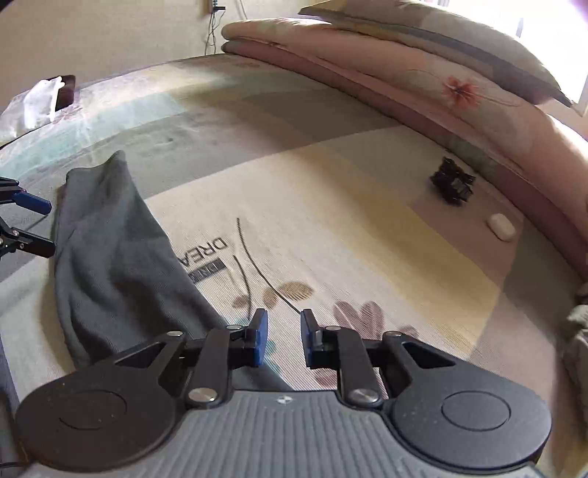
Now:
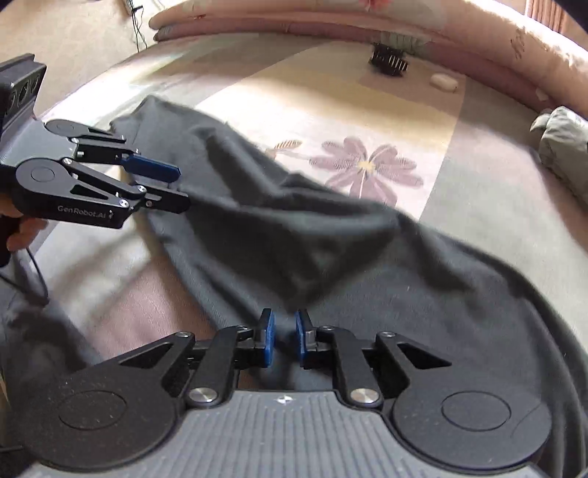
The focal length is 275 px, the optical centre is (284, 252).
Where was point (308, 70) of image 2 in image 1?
[359, 165]
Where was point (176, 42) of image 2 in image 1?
[237, 62]
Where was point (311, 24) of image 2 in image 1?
[381, 97]
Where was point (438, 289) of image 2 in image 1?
out of view
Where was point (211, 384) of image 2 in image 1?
on the gripper
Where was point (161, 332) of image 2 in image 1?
hidden
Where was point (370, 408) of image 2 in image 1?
on the gripper
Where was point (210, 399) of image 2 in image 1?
on the gripper
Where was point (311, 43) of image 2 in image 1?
[374, 122]
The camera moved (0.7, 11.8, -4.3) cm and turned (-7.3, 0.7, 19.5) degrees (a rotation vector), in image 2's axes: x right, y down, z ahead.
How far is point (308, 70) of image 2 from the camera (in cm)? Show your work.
In image 1: (359, 165)
Lens distortion: too large to triangulate
Depth ≈ 40.9 cm
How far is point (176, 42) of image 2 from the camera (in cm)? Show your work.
In image 1: (237, 62)
Lens distortion: too large to triangulate
Depth ≈ 75.3 cm
